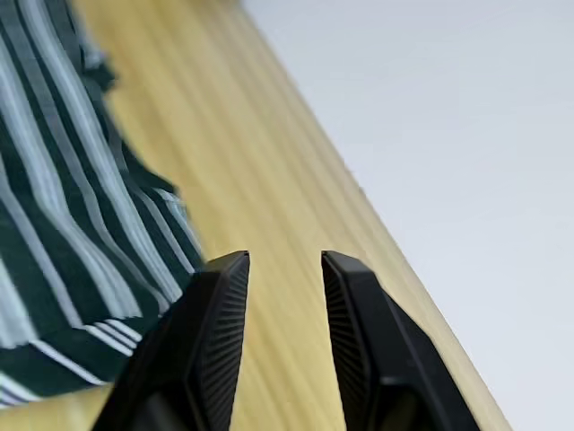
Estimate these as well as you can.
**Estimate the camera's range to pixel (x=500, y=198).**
around 524 mm

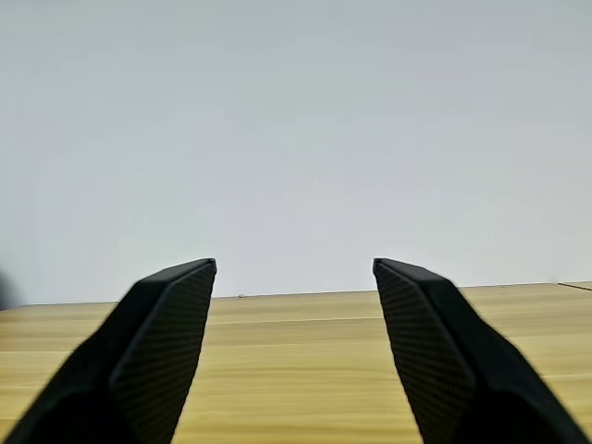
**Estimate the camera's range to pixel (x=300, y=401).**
around 305 mm

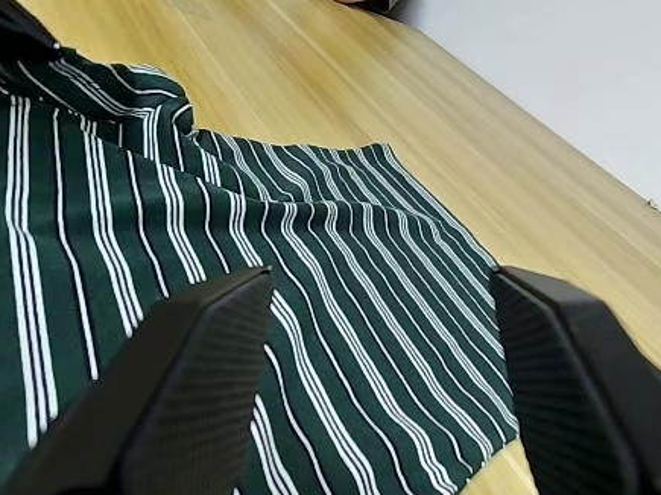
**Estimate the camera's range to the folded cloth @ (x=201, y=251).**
around 264 mm

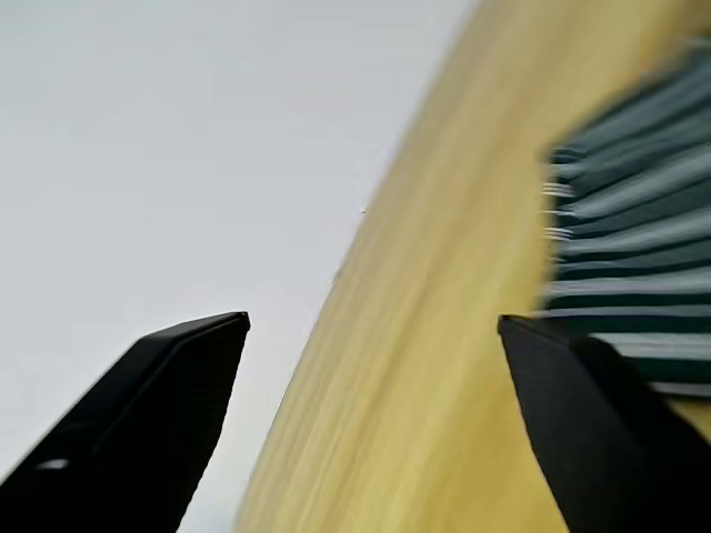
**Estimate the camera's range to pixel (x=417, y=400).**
around 339 mm

